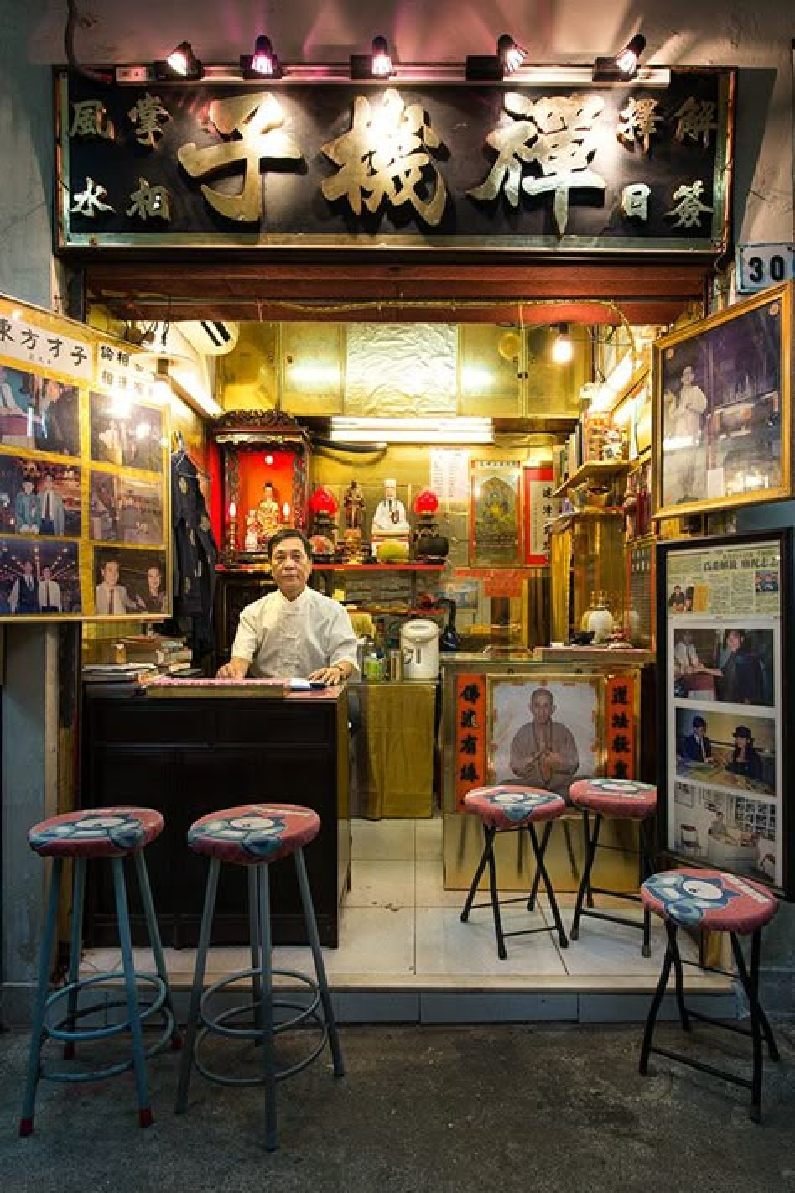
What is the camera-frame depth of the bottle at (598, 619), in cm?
468.0
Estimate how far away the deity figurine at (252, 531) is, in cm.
672.7
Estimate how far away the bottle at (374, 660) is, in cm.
600.8
